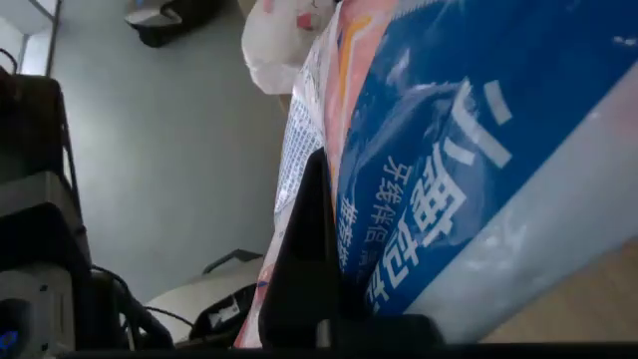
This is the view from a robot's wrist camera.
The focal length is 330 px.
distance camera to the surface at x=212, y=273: 3 feet
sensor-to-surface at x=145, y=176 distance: 5 feet
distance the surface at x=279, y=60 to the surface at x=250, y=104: 4 feet
